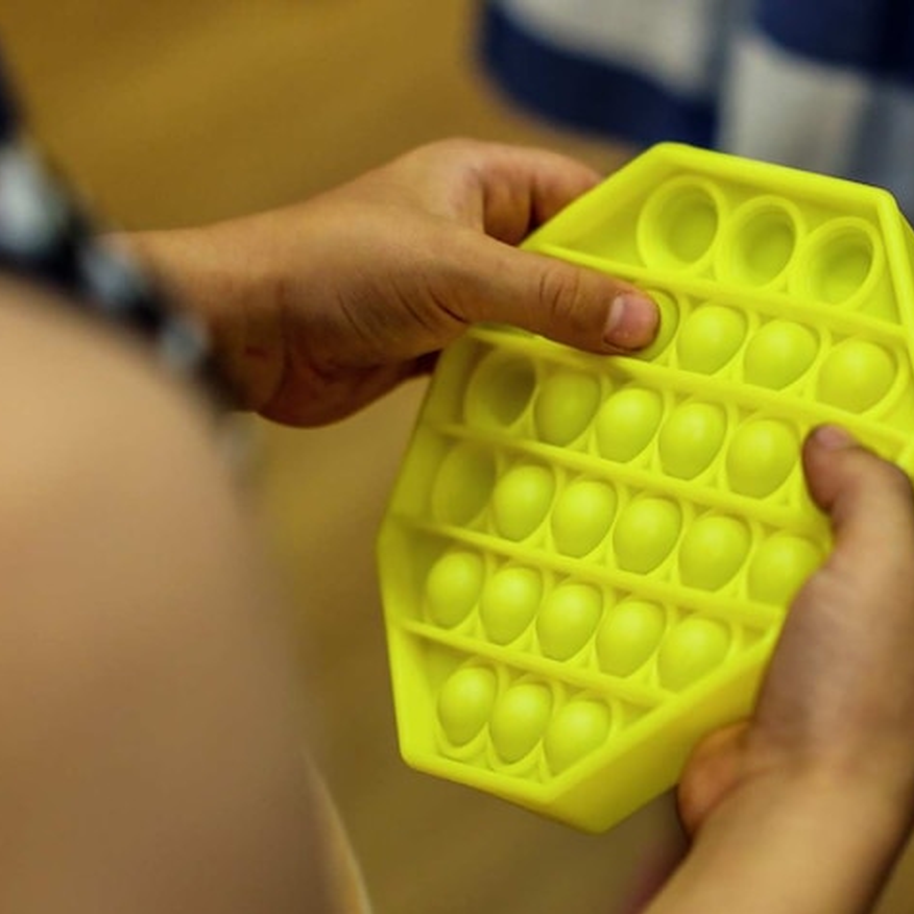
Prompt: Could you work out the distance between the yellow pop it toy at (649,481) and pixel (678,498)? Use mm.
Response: They're about 6 mm apart.

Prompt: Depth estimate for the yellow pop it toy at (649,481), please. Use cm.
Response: Close to 48.3 cm.

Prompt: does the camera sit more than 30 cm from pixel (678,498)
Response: yes

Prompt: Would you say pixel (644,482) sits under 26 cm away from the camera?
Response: no

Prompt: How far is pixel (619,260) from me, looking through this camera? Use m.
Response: 0.505 m or so.

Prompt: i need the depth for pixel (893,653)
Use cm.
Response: I'd say 44.2 cm.

